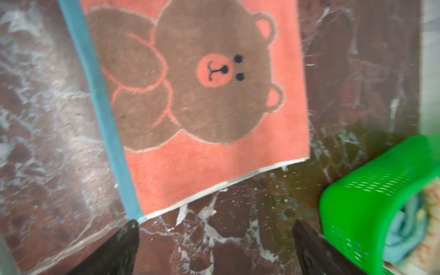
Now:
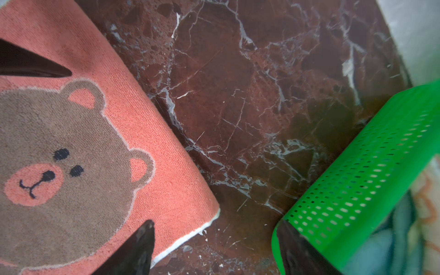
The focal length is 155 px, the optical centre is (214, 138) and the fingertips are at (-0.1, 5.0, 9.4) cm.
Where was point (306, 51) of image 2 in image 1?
[379, 79]
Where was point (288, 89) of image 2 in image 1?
[362, 98]
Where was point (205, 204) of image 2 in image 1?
[302, 146]
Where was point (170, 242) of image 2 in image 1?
[273, 162]
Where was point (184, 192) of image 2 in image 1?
[294, 130]
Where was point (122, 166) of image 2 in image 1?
[264, 91]
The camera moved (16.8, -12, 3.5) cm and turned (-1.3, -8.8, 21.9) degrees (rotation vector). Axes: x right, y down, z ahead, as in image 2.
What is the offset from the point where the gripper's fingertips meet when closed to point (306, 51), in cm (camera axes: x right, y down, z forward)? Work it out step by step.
In image 1: (379, 79)
Lens distortion: small
Corrected for the turn = (379, 79) rotated by (1.3, 8.8, -21.9) degrees = (397, -11)
Disparity in x = 397 - 306 = 91 px
Pixels from centre = 397 - 214 = 183 px
Depth = (focal length * move right - pixels from centre * move ahead) / disparity = (155 * 16.8 - 183 * 3.5) / 91 = (2604 - 640.5) / 91 = 1963.5 / 91 = 21.6 cm
Right of the camera: about 12.9 cm
Down from the camera: about -11.4 cm
From the fingertips = (right, down, depth) - fingertips = (12.9, -11.4, 21.6) - (-0.1, 5.0, 9.4) = (13.0, -16.4, 12.2) cm
Between the fingers? no
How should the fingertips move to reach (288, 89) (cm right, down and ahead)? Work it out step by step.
In image 1: (362, 98)
Lens distortion: small
Corrected for the turn = (362, 98) rotated by (1.3, 8.8, -21.9) degrees = (384, 20)
Disparity in x = 384 - 288 = 96 px
Pixels from centre = 384 - 214 = 170 px
Depth = (focal length * move right - pixels from centre * move ahead) / disparity = (155 * 16.8 - 170 * 3.5) / 96 = (2604 - 595) / 96 = 2009 / 96 = 20.9 cm
Right of the camera: about 9.9 cm
Down from the camera: about -6.1 cm
From the fingertips = (right, down, depth) - fingertips = (9.9, -6.1, 20.9) - (-0.1, 5.0, 9.4) = (10.0, -11.1, 11.5) cm
Between the fingers? no
